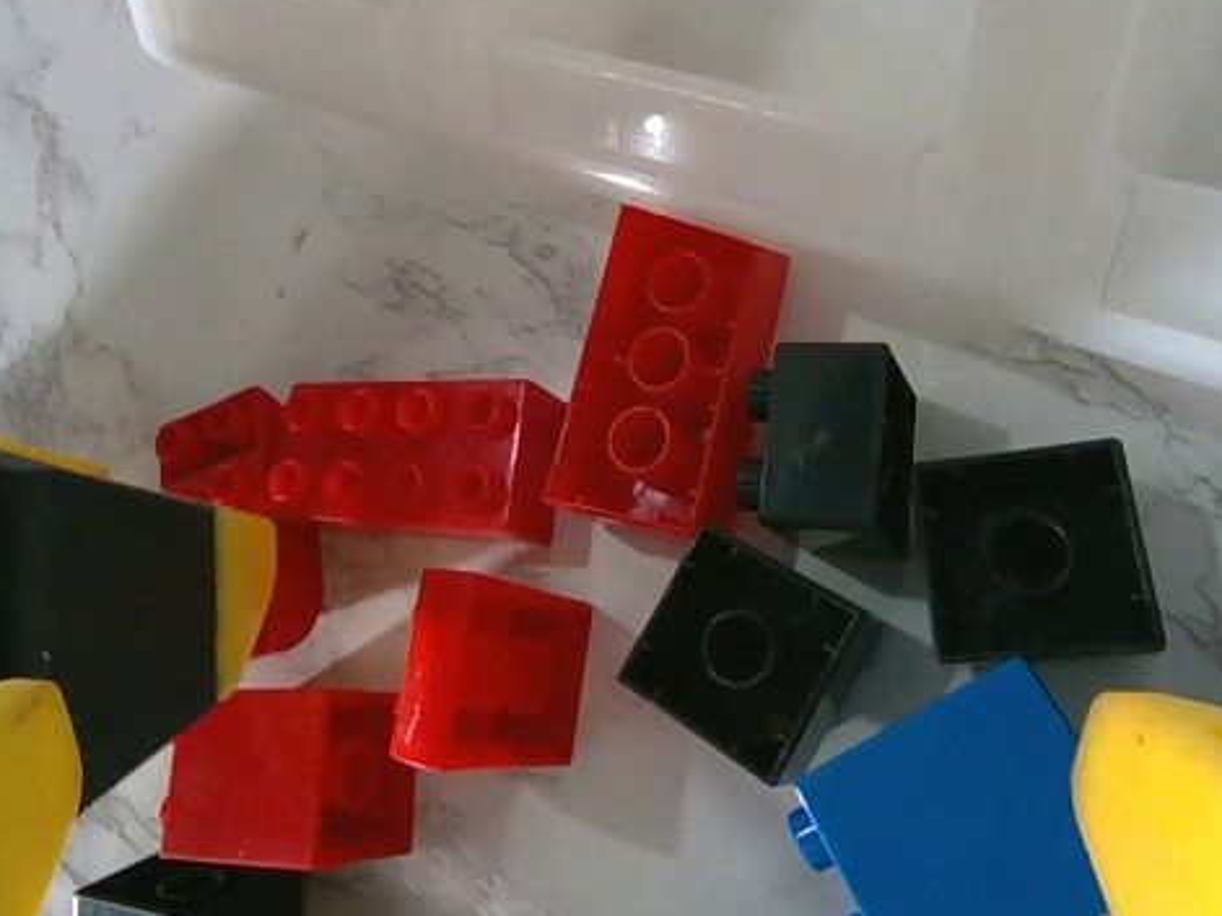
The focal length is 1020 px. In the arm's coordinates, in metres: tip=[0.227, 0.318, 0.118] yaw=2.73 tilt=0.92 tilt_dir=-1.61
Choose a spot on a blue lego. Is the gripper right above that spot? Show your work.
Blue lego: at (943, 821)
Spot straight below the gripper: (805, 760)
Error right in the picture ≈ 0.021 m
Error up in the picture ≈ -0.008 m
Picture right, in the arm's axes = (cos(yaw), sin(yaw)) = (cos(2.73), sin(2.73)) = (-0.916, 0.400)
Picture up, in the arm's axes = (-sin(yaw), cos(yaw)) = (-0.400, -0.916)
Move = error right × picture right + error up × picture up = 0.021 × (-0.916, 0.400) + (-0.008) × (-0.400, -0.916) = (-0.016, 0.016) m
Target = tip + move = (0.227, 0.318) + (-0.016, 0.016) = (0.211, 0.334) m
Length of the move = √((-0.016)² + 0.016²) = 0.023 m
Lined up (within 0.02 m)? 0.023 ≥ 0.02, so no
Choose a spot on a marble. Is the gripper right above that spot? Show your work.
Marble: at (146, 242)
Spot straight below the gripper: (805, 760)
Error right in the picture ≈ -0.194 m
Error up in the picture ≈ 0.149 m
Picture right, in the arm's axes = (cos(yaw), sin(yaw)) = (cos(2.73), sin(2.73)) = (-0.916, 0.400)
Picture up, in the arm's axes = (-sin(yaw), cos(yaw)) = (-0.400, -0.916)
Move = error right × picture right + error up × picture up = -0.194 × (-0.916, 0.400) + 0.149 × (-0.400, -0.916) = (0.118, -0.214) m
Target = tip + move = (0.227, 0.318) + (0.118, -0.214) = (0.345, 0.104) m
Length of the move = √(0.118² + (-0.214)²) = 0.244 m
Lined up (within 0.02 m)? 0.244 ≥ 0.02, so no
